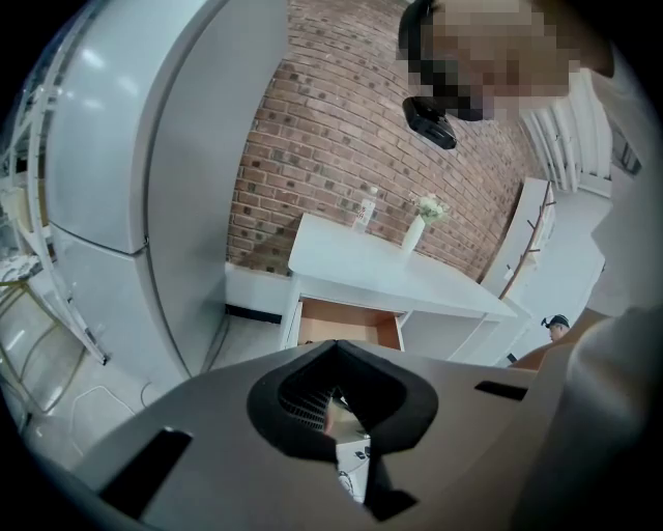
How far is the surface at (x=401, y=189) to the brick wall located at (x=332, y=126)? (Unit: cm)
48.3 centimetres
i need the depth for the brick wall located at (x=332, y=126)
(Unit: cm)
58.2 centimetres
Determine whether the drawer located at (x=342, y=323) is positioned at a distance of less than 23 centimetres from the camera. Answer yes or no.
no
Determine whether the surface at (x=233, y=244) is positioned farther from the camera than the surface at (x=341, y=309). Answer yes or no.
yes
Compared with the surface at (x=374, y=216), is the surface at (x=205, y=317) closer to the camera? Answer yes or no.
yes
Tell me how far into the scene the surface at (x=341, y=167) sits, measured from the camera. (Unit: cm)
68.1 centimetres
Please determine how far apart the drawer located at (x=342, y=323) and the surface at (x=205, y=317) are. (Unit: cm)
60.0 centimetres
